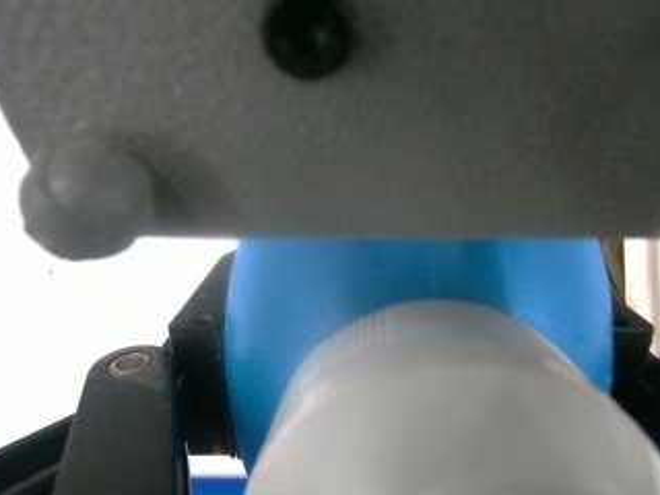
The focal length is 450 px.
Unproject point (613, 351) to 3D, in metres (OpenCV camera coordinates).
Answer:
(0.054, 0.020, 0.083)

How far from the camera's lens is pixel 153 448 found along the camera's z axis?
0.064 meters

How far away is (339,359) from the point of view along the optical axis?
0.214 feet

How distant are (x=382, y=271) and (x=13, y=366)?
33.4 centimetres

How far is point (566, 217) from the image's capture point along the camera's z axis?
0.163 ft

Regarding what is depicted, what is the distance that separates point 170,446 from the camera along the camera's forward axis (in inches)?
2.52

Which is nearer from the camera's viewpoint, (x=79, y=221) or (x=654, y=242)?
(x=79, y=221)

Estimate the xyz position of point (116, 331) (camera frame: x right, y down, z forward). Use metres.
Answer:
(-0.143, 0.056, 0.304)

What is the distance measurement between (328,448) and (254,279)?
3.4 centimetres

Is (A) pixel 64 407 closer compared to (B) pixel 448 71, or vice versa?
(B) pixel 448 71

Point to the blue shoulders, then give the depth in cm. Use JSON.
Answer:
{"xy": [403, 283], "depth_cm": 7.3}

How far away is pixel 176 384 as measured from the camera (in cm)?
8.0

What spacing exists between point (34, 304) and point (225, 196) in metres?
0.317

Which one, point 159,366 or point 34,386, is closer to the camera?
point 159,366

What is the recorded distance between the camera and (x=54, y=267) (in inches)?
11.77

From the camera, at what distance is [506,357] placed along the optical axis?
5.9 centimetres

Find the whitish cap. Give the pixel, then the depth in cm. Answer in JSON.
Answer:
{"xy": [454, 411], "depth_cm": 5.3}

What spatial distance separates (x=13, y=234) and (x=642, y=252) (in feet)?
1.511

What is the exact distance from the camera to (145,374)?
78 mm
